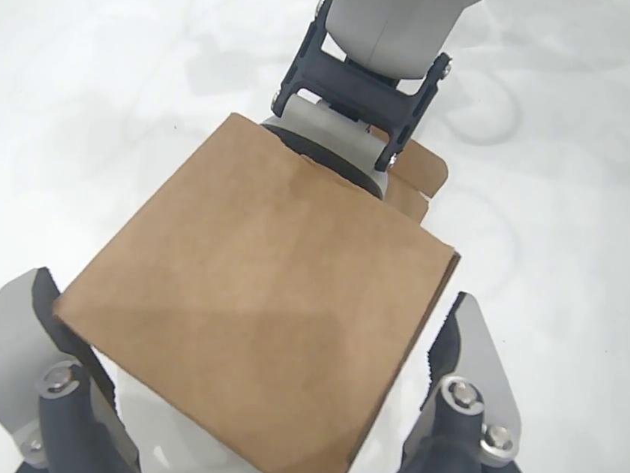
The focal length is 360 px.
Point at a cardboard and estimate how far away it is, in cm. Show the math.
Location: (270, 297)
Opposite edges: (144, 205), (392, 384)
Apparent size = √((392 - 144)² + (384 - 205)²) = 306 px
Real size ≈ 8.8 cm
Distance = focal length · real size / apparent size = 360 · 8.8 / 306 = 10.4 cm
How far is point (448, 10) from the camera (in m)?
0.095
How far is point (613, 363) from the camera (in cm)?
18.3
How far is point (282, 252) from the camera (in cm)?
10.7
